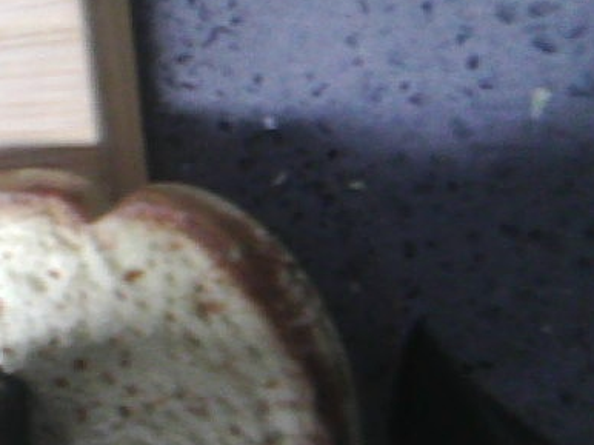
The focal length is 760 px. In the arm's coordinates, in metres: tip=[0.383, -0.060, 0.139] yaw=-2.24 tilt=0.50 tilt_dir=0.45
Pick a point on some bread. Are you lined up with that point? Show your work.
Bread: at (170, 339)
Spot straight below the gripper: (210, 415)
Gap right in the image ≈ -0.004 m
Gap up in the image ≈ 0.013 m
Image right, in the arm's axes = (cos(yaw), sin(yaw)) = (cos(-2.24), sin(-2.24)) = (-0.620, -0.784)
Image up, in the arm's axes = (-sin(yaw), cos(yaw)) = (0.784, -0.620)
Move = gap right × image right + gap up × image up = -0.004 × (-0.620, -0.784) + 0.013 × (0.784, -0.620) = (0.013, -0.005) m
Target = tip + move = (0.383, -0.060) + (0.013, -0.005) = (0.396, -0.065) m
Distance to move = √(0.013² + (-0.005)²) = 0.014 m
Lined up (within 0.02 m)? 0.014 < 0.02, so yes
